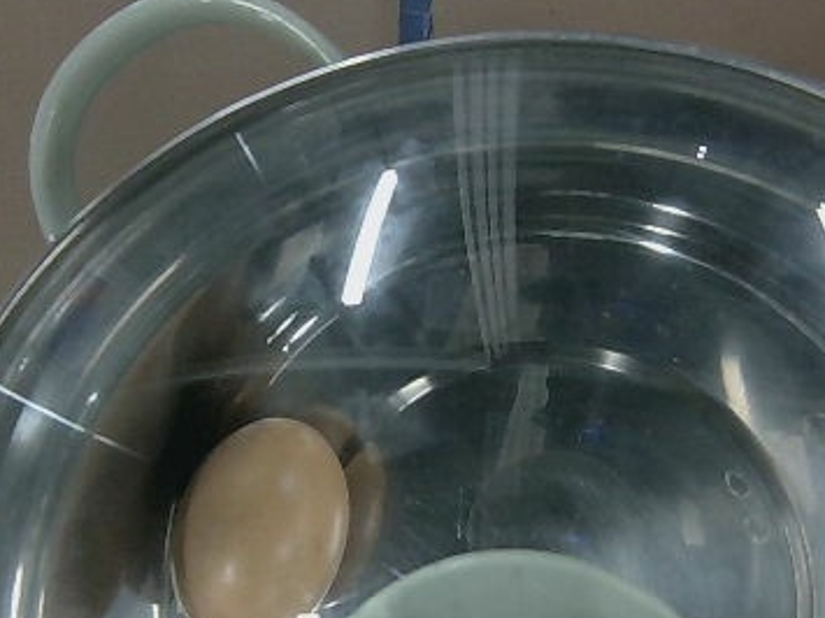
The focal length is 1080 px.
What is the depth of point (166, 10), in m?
0.22
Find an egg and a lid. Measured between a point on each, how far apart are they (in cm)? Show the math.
Egg: at (263, 514), depth: about 26.2 cm
Lid: at (386, 247), depth: about 24.0 cm
Gap in the image plane: about 6.9 cm
Depth gap = 26.2 - 24.0 = 2.2 cm
Distance = sqrt(gap in the image plane^2 + depth gap^2) = sqrt(6.9^2 + 2.2^2) = 7.2 cm
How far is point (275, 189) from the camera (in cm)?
21.1
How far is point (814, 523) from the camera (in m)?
0.26
